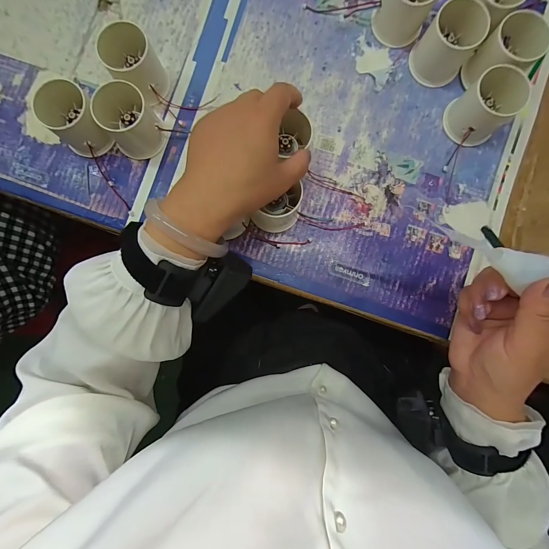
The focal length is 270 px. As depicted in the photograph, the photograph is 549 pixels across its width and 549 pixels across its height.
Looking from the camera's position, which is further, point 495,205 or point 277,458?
point 495,205

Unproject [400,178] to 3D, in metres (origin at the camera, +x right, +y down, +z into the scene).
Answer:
(0.141, -0.107, 0.307)

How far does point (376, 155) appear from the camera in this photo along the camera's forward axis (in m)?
0.307

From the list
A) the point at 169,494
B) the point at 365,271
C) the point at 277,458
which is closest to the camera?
the point at 169,494

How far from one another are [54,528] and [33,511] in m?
0.021

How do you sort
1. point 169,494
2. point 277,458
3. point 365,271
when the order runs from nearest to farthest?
point 169,494 < point 277,458 < point 365,271

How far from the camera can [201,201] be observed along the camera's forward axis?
0.199m

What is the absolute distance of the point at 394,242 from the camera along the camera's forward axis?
30.3 centimetres

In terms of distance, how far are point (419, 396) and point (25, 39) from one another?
0.594m

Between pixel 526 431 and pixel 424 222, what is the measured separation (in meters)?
0.205

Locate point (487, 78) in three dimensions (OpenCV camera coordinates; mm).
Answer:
(223, -205, 287)

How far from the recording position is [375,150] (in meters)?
0.307

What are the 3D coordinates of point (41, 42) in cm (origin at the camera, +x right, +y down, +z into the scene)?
(-26.9, -26.8, 31.5)

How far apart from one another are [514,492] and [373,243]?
0.255 m

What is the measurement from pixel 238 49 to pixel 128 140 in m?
0.164

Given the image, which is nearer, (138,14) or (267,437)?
(267,437)

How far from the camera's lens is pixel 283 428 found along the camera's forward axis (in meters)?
0.226

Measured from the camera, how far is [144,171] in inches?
12.17

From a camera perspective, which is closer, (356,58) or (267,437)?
(267,437)

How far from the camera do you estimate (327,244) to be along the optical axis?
0.990ft

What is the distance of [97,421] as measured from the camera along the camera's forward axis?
0.206 meters

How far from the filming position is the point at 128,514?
15.0cm

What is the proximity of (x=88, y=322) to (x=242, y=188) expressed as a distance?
5.99 inches
